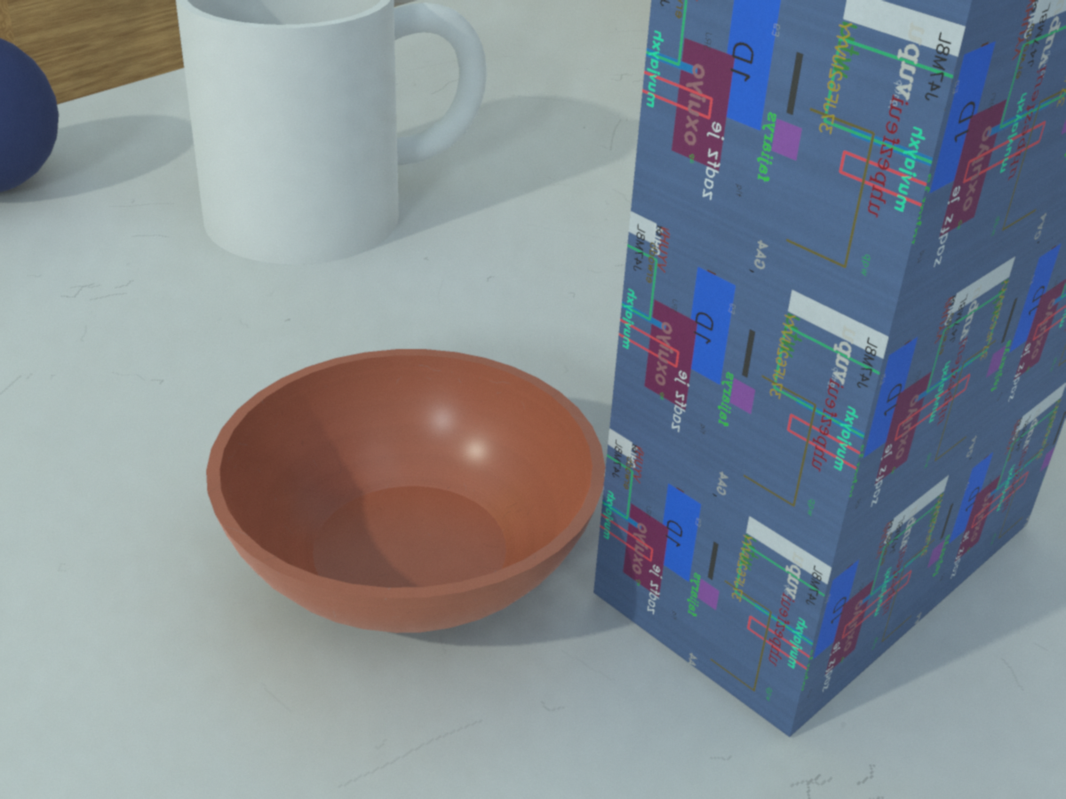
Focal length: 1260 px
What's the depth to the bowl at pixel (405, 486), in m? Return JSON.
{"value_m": 0.327}
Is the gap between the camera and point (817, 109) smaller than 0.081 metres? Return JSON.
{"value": false}
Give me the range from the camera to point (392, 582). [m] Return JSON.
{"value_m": 0.298}
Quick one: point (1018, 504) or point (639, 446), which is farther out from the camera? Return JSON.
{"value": "point (1018, 504)"}
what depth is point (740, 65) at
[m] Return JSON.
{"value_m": 0.210}
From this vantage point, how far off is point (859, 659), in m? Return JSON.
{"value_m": 0.280}
